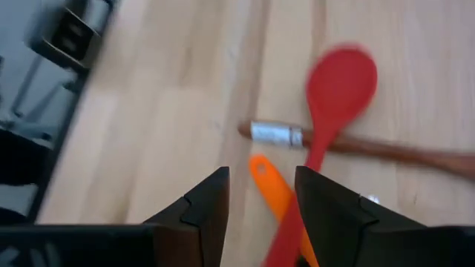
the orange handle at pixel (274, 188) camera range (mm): 158
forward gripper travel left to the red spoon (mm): 68
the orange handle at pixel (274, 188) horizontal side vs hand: right
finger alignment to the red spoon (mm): right by 60; up by 36
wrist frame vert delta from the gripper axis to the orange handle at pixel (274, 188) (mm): down by 33
